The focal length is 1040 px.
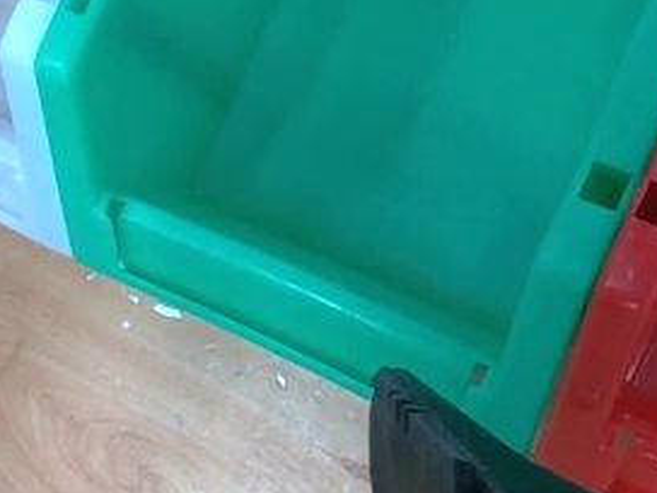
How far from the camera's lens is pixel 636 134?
7.13 inches

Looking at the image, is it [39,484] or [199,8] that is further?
[39,484]

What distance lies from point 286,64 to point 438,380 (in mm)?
104

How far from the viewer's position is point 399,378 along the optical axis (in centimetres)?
14.3

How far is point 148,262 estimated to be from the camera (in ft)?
0.813

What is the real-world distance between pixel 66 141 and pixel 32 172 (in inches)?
0.80

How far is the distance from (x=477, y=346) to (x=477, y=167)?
0.062m

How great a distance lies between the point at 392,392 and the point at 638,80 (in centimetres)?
7.8

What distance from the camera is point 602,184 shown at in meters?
0.182

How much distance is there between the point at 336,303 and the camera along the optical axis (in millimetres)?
227

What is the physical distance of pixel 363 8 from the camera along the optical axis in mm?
278

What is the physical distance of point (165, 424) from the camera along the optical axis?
28.2 cm

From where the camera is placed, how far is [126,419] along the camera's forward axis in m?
0.286

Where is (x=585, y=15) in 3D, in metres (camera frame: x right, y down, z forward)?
(0.062, -0.056, 0.263)

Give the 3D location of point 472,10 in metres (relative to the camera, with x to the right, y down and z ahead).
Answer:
(0.035, -0.060, 0.271)

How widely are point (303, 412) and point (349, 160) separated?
0.067 meters

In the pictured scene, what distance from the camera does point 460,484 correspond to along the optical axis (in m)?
0.102

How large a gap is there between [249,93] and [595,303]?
13.1cm

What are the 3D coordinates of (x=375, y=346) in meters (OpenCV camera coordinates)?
(0.009, 0.022, 0.227)
